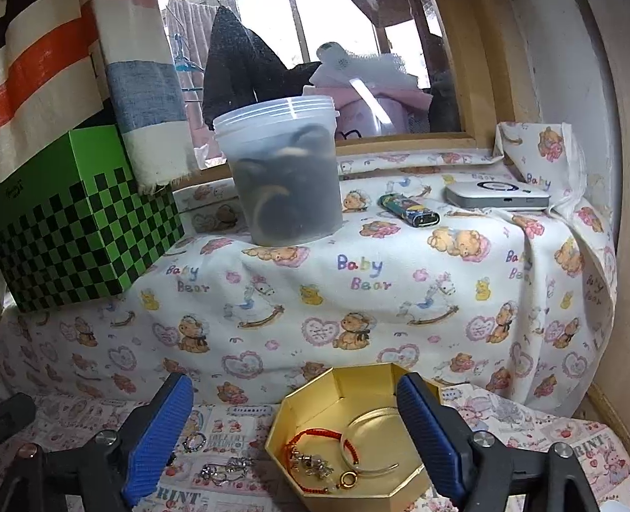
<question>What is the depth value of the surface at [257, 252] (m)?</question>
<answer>0.217 m.</answer>
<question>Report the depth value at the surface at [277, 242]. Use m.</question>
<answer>0.227 m.</answer>
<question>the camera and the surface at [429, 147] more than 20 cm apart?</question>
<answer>Yes.</answer>
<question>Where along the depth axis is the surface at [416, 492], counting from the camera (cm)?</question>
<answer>13.8 cm.</answer>
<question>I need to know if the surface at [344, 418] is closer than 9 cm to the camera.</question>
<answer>No.</answer>
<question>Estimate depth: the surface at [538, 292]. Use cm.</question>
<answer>19.3 cm.</answer>
